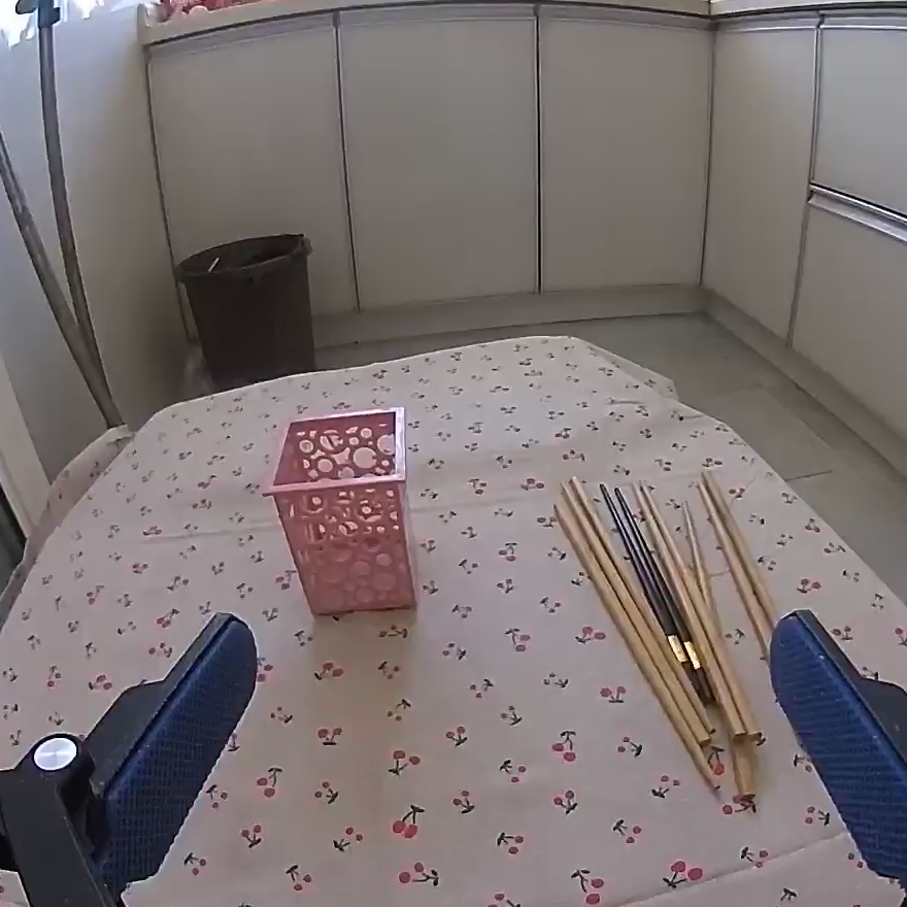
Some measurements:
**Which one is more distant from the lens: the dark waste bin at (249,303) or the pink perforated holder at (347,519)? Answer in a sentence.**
Of the two, the dark waste bin at (249,303) and the pink perforated holder at (347,519), the farther is the dark waste bin.

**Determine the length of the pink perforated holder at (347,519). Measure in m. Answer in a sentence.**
The actual length of the pink perforated holder at (347,519) is close to 0.12 meters.

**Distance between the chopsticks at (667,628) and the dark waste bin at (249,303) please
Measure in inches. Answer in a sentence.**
A straight line from the chopsticks at (667,628) to the dark waste bin at (249,303) would be 36 inches long.

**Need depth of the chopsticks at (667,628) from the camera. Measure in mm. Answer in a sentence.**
The chopsticks at (667,628) appears at a camera distance of 354 millimeters.

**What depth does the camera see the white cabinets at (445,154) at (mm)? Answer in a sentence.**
Measured from the camera, the white cabinets at (445,154) is 1206 millimeters away.

